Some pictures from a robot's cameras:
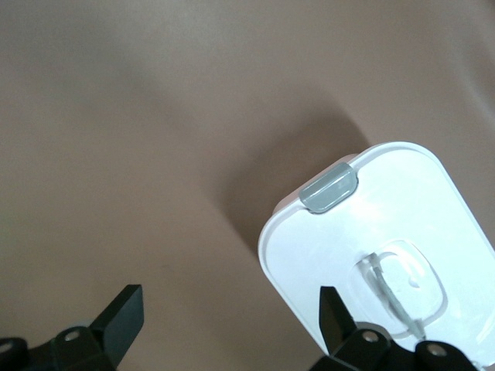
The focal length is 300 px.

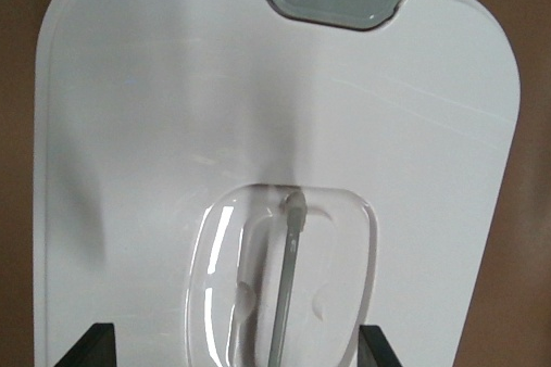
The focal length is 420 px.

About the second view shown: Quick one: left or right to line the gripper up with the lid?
left

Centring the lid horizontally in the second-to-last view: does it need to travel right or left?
left

